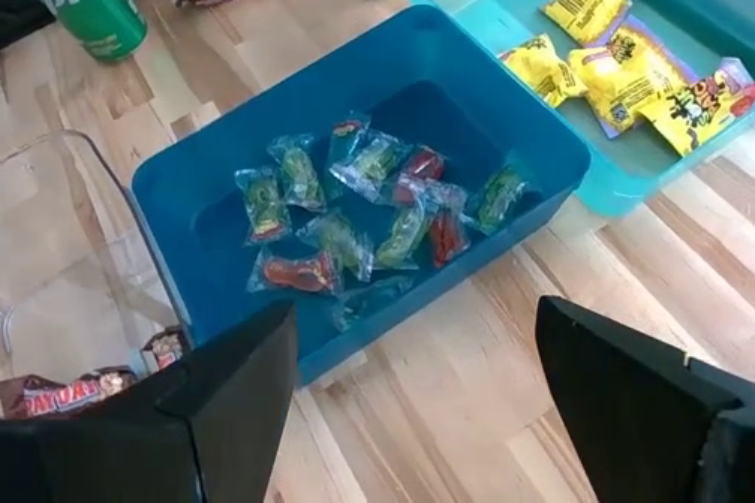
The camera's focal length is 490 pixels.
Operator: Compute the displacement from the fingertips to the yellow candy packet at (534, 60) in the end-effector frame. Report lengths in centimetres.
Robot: Right: 11.3 centimetres, up: 4.9 centimetres and forward: 31.4 centimetres
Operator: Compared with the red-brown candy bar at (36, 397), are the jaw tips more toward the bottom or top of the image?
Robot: Top
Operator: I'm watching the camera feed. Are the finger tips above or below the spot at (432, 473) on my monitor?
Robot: Above
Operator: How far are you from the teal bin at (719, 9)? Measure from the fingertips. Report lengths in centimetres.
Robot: About 40.8 centimetres
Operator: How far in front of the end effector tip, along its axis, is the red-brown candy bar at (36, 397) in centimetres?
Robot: About 15.9 centimetres
